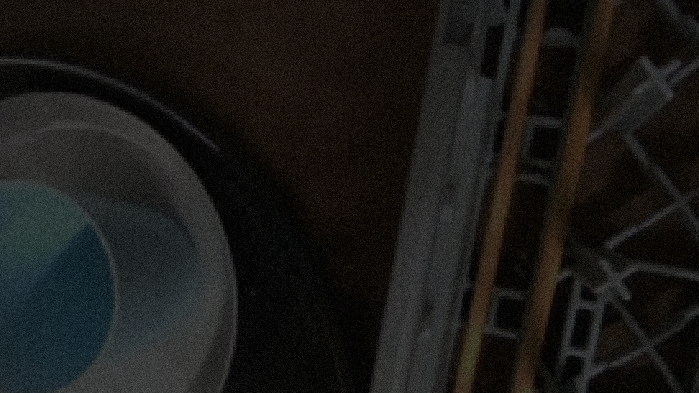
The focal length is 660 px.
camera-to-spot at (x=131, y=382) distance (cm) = 31
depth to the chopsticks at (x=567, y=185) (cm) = 25
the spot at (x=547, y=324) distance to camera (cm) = 26
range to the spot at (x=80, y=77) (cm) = 30
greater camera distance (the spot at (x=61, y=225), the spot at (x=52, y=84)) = spot at (x=52, y=84)
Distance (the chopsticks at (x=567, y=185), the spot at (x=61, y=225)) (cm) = 20
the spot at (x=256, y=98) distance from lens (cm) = 30
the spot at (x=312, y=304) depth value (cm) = 27
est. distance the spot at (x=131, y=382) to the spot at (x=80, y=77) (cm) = 14
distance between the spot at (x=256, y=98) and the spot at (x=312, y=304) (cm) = 10
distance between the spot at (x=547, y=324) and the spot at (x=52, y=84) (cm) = 24
